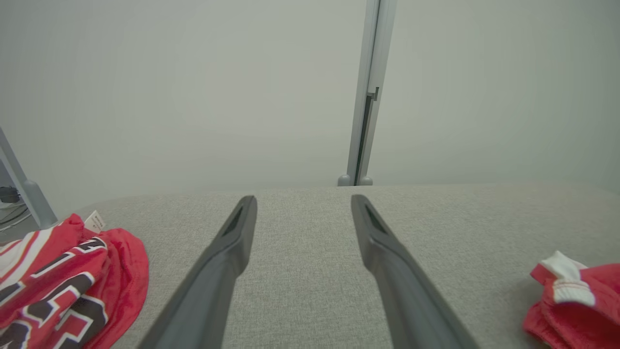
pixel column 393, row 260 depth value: 72 mm
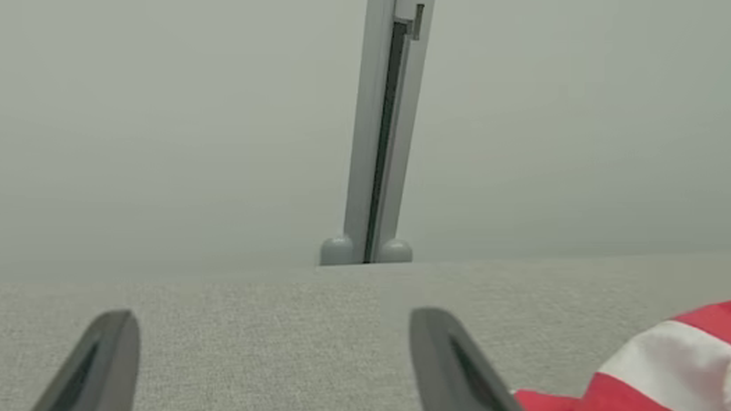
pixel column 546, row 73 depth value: 779 mm
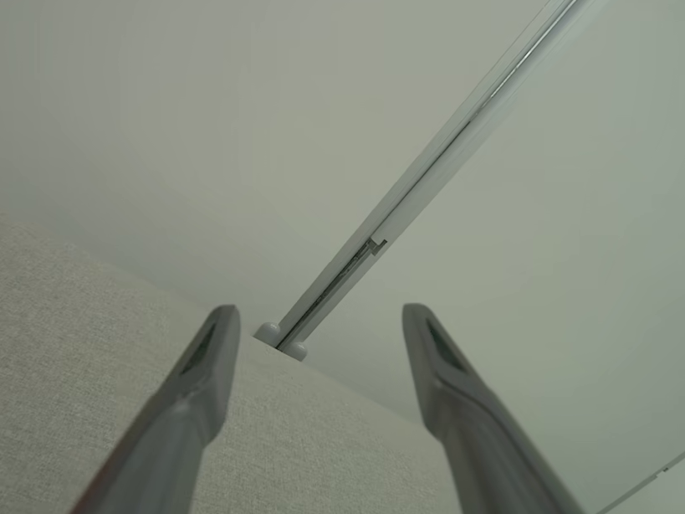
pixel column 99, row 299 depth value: 342 mm
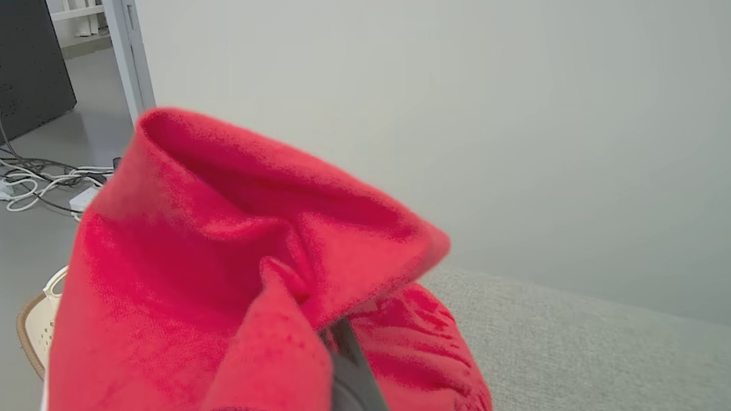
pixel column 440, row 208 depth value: 676 mm
